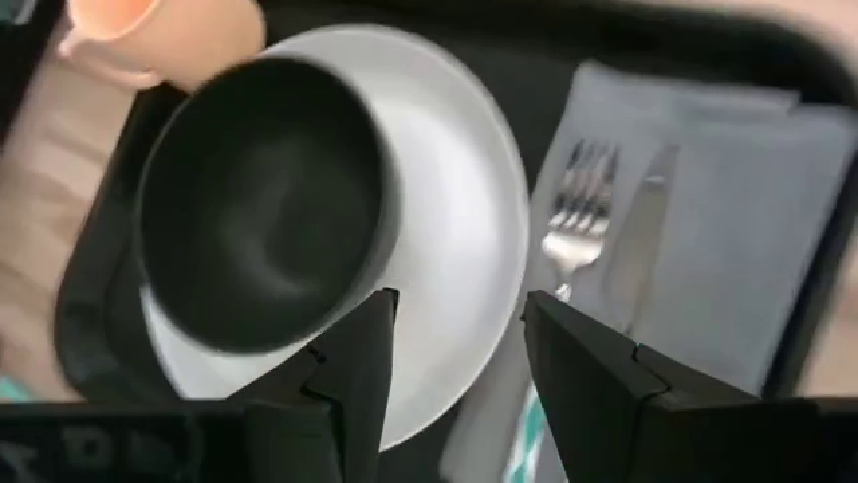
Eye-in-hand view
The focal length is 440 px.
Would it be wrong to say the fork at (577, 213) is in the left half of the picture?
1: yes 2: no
1: yes

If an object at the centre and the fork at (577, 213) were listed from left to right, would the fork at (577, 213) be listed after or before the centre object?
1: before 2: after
2: after

